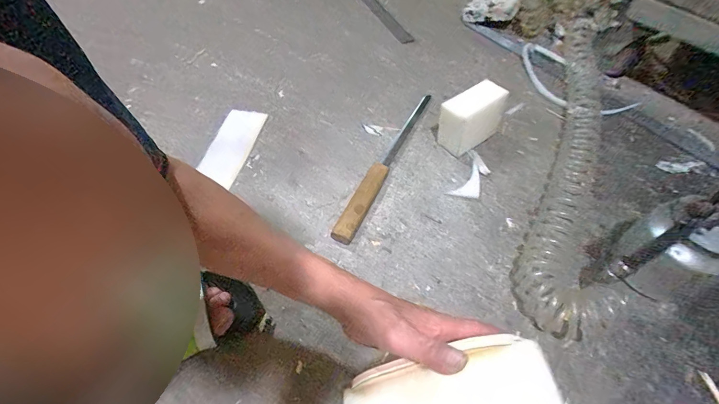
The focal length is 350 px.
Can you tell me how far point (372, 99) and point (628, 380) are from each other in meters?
0.63

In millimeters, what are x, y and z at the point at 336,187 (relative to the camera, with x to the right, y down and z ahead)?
(-41, -25, 617)

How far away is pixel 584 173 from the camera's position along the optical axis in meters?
0.62

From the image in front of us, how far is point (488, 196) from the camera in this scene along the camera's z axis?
597 millimetres

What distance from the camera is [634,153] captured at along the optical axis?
0.66 m

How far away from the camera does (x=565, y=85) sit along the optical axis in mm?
803

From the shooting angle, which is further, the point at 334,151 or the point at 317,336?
the point at 334,151

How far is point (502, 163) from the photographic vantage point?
638 mm

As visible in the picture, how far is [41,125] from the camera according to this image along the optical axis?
0.29 meters

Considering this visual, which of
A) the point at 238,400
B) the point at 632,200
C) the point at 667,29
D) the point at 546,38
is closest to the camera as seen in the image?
the point at 238,400

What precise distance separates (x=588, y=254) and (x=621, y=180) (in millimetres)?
175

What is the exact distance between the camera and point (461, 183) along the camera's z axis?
61.2 cm

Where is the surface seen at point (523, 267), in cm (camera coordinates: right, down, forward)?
(23.9, 9.5, 51.0)

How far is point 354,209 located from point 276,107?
342mm

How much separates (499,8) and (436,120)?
0.43 metres

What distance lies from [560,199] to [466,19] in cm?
59.1

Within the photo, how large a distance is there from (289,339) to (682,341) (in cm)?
50.9

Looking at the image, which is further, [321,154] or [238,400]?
[321,154]

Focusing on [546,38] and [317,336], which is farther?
[546,38]

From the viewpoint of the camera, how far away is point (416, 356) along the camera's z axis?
10.51 inches

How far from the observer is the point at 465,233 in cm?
55.1

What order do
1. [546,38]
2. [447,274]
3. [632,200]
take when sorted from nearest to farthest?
[447,274], [632,200], [546,38]

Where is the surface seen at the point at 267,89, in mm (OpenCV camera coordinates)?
(-205, -251, 781)
